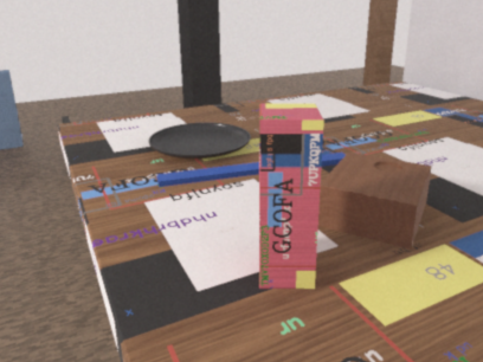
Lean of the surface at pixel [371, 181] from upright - 90 degrees
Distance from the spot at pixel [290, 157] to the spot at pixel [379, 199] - 11.8 centimetres
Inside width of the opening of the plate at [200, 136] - 13.2 centimetres
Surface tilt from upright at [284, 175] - 0 degrees
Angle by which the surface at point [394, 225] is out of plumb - 0 degrees
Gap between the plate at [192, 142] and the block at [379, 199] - 14.6 centimetres
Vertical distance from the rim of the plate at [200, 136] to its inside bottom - 1.0 centimetres
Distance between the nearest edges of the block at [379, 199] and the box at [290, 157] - 5.0 centimetres
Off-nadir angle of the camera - 65 degrees
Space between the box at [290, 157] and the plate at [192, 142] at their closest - 20.2 centimetres
